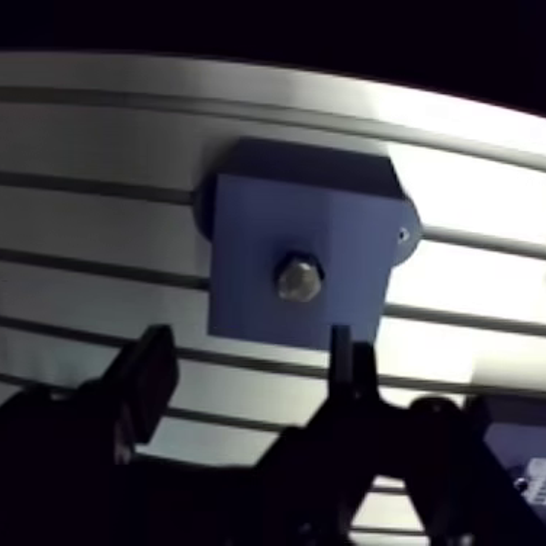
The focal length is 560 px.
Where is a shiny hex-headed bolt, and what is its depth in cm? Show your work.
Position in the image: (299, 272)
Opposite edges: (276, 279), (323, 279)
Span in pixels = 323 - 276 = 47 px
True span ≈ 1.8 cm
Depth = focal length × true span / span in pixels = 560 × 1.8 / 47 = 21.4 cm
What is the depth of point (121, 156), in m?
0.271
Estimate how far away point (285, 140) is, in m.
0.271
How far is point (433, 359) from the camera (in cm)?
33.3
